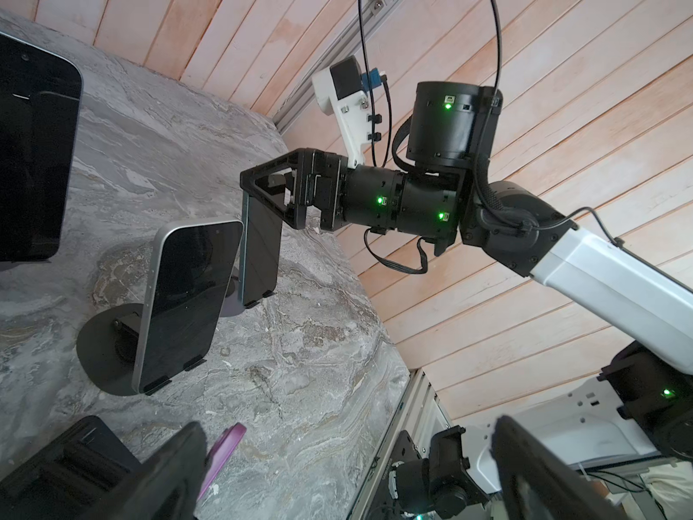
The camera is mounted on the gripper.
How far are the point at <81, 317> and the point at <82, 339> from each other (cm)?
1.9

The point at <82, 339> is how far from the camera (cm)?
25.2

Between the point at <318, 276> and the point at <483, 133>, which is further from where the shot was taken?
point at <318, 276>

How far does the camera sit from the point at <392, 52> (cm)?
65.1

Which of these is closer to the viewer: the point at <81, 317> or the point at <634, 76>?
point at <81, 317>

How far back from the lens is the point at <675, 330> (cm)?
24.0

